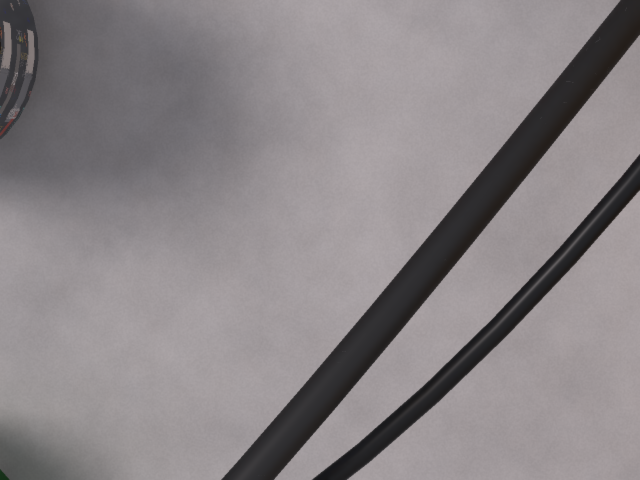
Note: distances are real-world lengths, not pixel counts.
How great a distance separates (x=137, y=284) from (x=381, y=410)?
9.7 cm

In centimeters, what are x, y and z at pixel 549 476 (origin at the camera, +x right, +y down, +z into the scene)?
(8.1, 8.4, 76.8)

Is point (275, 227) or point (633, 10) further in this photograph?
point (275, 227)

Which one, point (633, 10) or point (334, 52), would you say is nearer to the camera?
point (633, 10)

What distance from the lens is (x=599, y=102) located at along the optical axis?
76.2cm

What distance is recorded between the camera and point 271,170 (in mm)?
763

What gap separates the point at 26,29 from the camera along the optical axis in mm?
728

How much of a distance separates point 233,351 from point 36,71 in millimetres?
120

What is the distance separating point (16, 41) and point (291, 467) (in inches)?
7.17

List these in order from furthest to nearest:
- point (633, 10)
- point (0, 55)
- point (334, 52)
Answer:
point (334, 52)
point (0, 55)
point (633, 10)

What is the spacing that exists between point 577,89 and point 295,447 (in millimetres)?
125

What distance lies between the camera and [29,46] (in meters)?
0.73

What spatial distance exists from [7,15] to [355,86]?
135 mm

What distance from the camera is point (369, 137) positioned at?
30.01 inches

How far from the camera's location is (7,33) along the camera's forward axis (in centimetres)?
68.1

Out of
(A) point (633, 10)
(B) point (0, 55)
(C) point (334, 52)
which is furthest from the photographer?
(C) point (334, 52)

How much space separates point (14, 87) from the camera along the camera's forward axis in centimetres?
71.2

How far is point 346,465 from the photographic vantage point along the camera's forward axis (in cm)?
57.8

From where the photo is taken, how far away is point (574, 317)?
76.6 centimetres

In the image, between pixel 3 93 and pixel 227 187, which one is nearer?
pixel 3 93

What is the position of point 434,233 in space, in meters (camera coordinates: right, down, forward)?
(0.030, -0.002, 0.574)

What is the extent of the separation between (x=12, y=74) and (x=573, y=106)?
201mm

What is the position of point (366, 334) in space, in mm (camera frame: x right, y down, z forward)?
(12, 25, 564)
